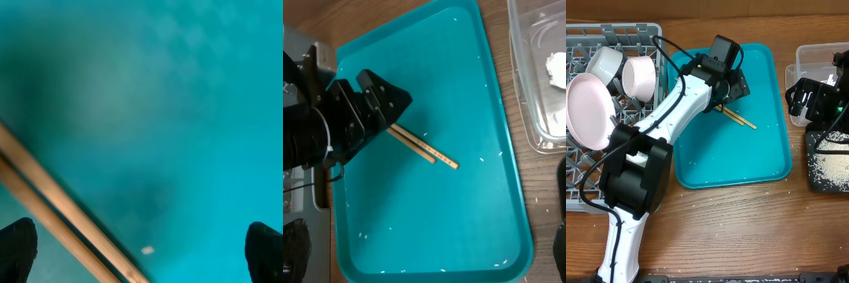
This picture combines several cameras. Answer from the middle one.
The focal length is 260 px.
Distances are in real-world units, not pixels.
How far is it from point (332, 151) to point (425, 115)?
0.544 ft

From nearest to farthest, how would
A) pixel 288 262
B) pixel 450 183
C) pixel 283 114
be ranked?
pixel 288 262 < pixel 283 114 < pixel 450 183

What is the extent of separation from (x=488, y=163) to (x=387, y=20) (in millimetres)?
314

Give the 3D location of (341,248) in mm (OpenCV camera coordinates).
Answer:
(-135, 174, 419)

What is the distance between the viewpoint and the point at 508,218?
317mm

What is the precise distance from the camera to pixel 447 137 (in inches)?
14.56

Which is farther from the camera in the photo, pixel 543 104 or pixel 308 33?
pixel 308 33

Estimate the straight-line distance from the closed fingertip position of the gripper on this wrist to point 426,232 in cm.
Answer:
28.6

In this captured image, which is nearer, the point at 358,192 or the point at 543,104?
the point at 543,104

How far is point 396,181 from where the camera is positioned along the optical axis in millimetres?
399

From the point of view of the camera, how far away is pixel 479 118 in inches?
13.89

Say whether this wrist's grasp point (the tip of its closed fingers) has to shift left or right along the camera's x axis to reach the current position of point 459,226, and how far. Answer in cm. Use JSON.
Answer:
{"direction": "right", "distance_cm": 4.5}

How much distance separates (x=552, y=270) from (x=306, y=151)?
0.298m

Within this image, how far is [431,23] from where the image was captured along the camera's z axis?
0.410 m

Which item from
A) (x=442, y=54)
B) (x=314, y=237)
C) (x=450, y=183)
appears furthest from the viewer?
(x=314, y=237)

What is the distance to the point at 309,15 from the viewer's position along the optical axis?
1.857 feet

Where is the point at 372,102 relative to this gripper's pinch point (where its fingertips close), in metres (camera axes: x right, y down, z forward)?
(-0.057, -0.076, 0.178)

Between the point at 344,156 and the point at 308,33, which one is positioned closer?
the point at 344,156

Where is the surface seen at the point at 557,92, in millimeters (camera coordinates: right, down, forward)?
(163, -60, 308)

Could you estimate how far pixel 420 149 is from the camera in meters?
0.384

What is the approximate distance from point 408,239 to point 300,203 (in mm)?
184

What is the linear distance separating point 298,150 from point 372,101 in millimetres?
87

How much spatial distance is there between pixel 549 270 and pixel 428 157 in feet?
0.678

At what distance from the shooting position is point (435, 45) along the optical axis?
1.315 feet

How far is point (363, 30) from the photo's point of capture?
1.581ft

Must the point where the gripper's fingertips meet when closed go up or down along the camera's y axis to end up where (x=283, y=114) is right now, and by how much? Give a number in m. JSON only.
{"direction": "up", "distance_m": 0.059}

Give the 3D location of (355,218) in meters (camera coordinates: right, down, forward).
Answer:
(-0.114, 0.128, 0.426)
